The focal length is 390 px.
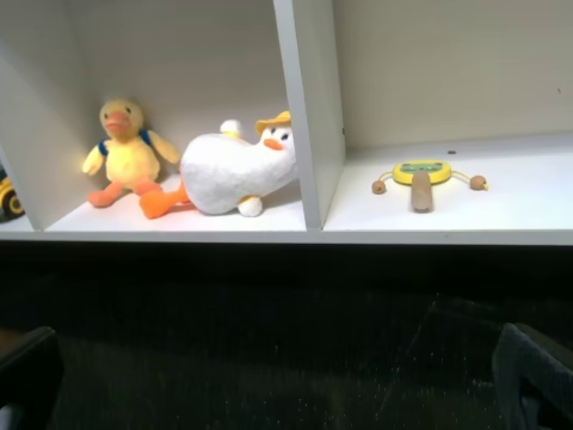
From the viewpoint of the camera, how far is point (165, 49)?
17.70 inches

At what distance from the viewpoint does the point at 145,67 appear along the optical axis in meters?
0.47

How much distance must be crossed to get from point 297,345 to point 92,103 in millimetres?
401

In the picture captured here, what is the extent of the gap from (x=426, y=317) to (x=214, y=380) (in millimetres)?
185

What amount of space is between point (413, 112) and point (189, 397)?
1.215 ft

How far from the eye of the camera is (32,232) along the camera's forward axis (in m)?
0.41

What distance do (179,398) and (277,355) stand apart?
8.4 cm

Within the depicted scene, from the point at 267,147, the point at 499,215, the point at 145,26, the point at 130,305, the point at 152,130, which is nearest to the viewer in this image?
the point at 499,215

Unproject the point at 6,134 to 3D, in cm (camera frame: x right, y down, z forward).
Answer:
(-28.9, -8.4, 37.6)

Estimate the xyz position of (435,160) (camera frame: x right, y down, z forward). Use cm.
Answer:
(14.4, -5.3, 39.9)

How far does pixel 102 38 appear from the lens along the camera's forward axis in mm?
459

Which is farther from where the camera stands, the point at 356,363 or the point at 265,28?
the point at 265,28

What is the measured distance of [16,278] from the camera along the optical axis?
0.50 m

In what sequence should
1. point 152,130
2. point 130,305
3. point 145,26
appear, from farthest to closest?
point 152,130 > point 145,26 > point 130,305

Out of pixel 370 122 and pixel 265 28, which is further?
pixel 370 122

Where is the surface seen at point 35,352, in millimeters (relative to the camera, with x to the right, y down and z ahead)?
(-55, 30, 80)

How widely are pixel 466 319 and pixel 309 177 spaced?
175mm

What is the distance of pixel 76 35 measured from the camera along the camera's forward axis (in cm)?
46.1

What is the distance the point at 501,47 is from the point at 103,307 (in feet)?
1.62

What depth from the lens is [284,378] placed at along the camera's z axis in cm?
30.1

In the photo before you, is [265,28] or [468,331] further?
[265,28]

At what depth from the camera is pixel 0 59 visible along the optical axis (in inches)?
14.45

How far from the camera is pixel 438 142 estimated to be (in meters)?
0.46
